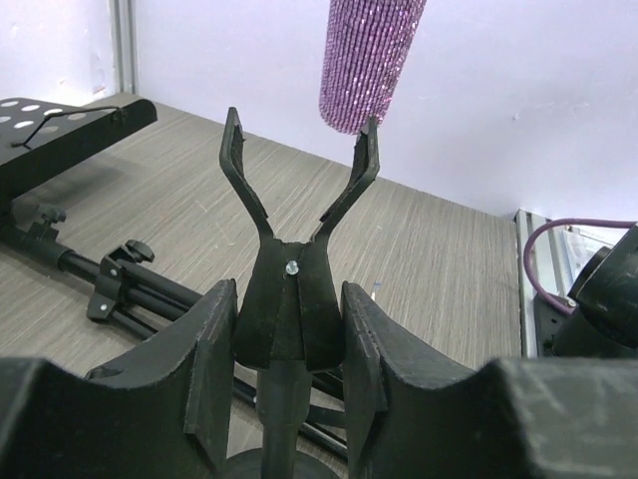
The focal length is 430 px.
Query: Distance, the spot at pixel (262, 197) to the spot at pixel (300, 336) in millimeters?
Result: 456mm.
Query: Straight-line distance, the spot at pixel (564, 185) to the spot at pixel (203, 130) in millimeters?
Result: 551mm.
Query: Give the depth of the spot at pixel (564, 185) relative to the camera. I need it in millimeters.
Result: 628mm.
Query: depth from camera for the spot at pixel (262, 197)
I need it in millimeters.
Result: 565mm.
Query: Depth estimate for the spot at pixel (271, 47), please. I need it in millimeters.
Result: 658mm.
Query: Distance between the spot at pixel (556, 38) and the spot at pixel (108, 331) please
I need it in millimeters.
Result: 601mm.
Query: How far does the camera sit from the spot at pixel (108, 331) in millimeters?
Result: 347mm.
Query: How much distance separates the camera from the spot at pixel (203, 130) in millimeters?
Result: 696mm.
